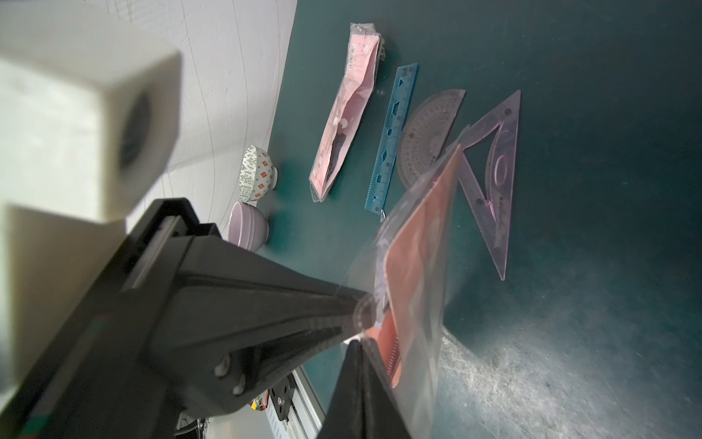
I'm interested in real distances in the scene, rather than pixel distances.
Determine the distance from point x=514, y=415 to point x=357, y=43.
About 39.9 centimetres.
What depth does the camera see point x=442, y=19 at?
About 25.5 centimetres.
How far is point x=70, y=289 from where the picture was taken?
About 7.3 centimetres.
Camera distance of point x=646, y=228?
About 13.4 centimetres.
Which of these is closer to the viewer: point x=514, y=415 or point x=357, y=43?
Point x=514, y=415.
